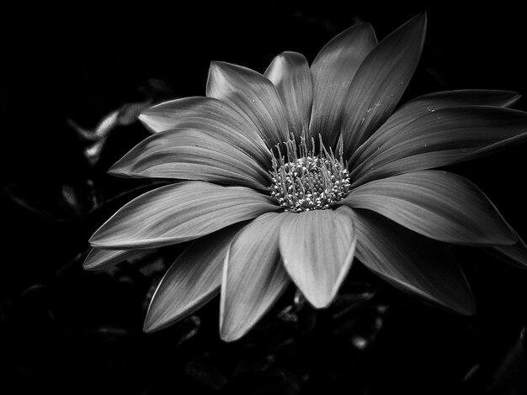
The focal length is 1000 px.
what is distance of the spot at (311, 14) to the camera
24.8 cm
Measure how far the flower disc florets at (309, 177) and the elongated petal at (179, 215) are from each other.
3.9 cm
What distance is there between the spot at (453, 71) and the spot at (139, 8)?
8.4 cm
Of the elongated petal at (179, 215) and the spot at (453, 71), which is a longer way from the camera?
the spot at (453, 71)
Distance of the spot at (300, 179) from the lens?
22.0 cm
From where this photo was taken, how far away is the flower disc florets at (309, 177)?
22.0 cm
